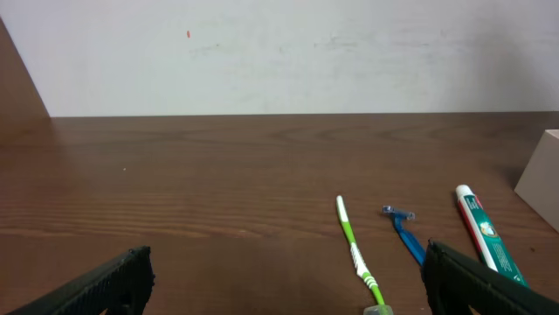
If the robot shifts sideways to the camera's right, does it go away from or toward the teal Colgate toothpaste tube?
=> Toward
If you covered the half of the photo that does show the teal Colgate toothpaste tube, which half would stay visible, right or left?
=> Left
